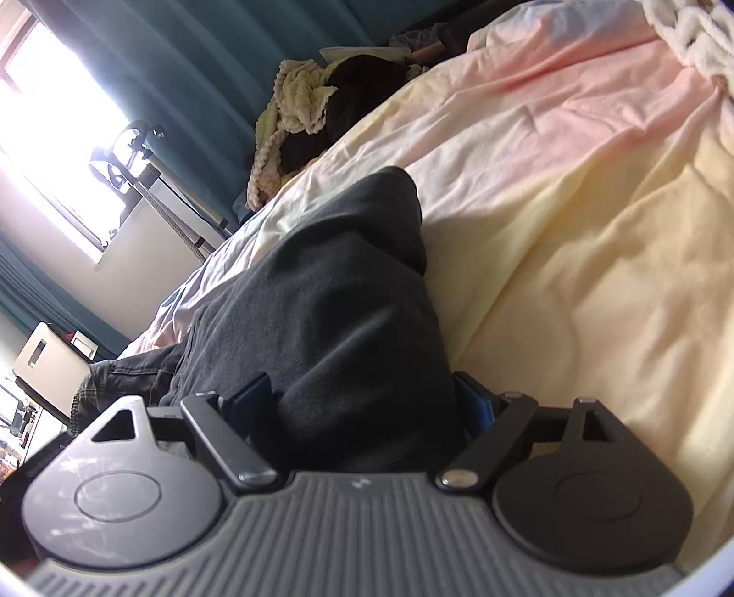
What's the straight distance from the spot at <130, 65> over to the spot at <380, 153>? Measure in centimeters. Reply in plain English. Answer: The real-world distance between the spot at <130, 65> and the spot at <380, 153> is approximately 139.0 centimeters.
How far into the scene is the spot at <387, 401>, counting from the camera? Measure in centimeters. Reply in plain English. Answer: Along the camera's viewing axis, the spot at <387, 401> is 10.5 centimeters out.
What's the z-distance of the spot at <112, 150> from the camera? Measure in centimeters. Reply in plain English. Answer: Relative to the camera, the spot at <112, 150> sits at a depth of 91.7 centimeters.
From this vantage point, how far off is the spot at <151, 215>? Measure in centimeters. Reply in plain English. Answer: Looking through the camera, the spot at <151, 215> is about 137.5 centimeters away.
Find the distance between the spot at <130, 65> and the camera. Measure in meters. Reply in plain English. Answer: The spot at <130, 65> sits 0.931 meters from the camera.
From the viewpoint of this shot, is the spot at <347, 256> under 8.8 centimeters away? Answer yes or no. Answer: no
